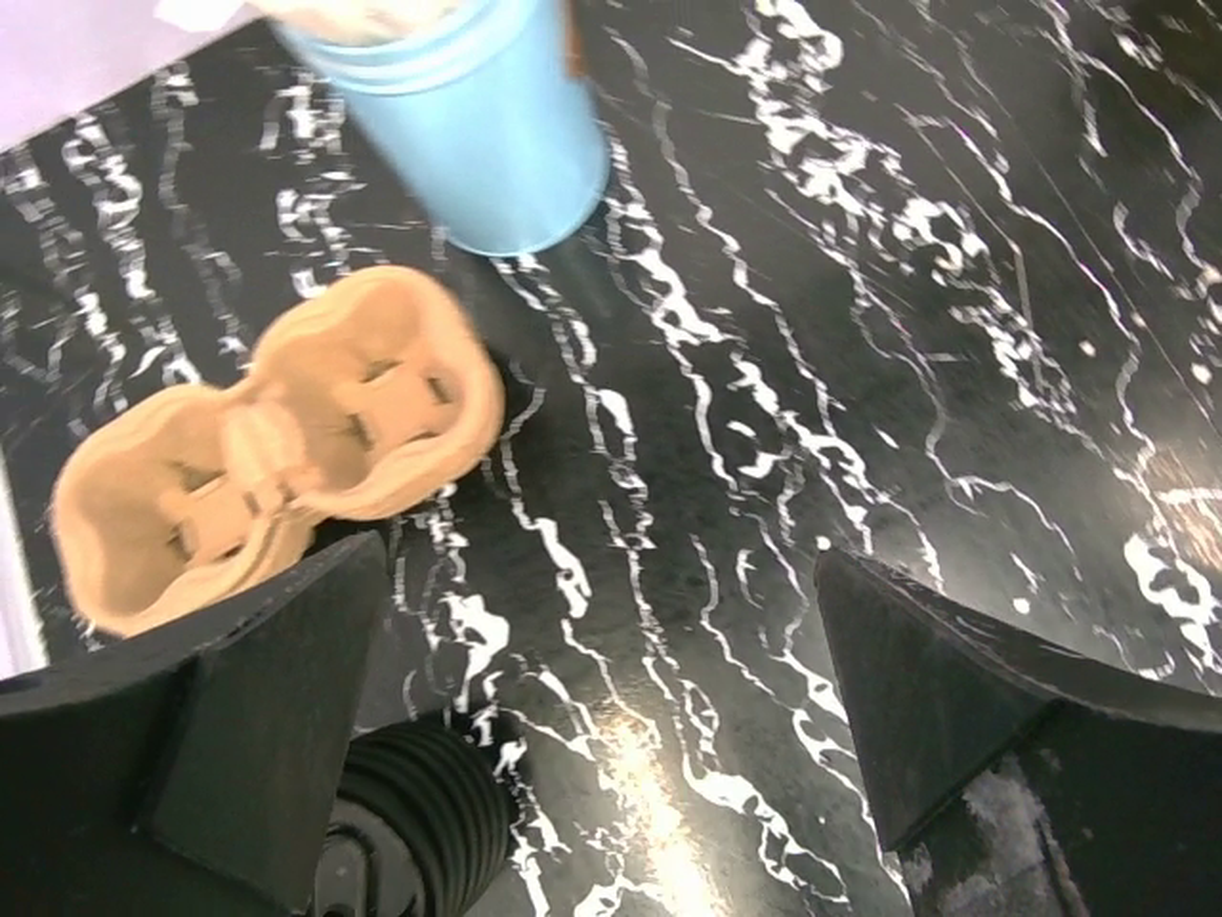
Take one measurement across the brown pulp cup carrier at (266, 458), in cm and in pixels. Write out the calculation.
Real size ≈ 21.8 cm
Endpoints: (66, 579), (475, 334)
Size in the image = sqrt((475 - 66)^2 + (579 - 334)^2) = 477 px
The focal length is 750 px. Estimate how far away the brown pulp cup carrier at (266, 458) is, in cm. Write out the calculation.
Depth = focal length * real size / size in the image = 750 * 21.8 / 477 = 34.3 cm
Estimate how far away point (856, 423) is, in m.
0.362
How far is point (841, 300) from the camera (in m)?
0.374
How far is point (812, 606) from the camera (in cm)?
34.9
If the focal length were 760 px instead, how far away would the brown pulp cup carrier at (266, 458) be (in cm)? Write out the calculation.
Depth = focal length * real size / size in the image = 760 * 21.8 / 477 = 34.7 cm
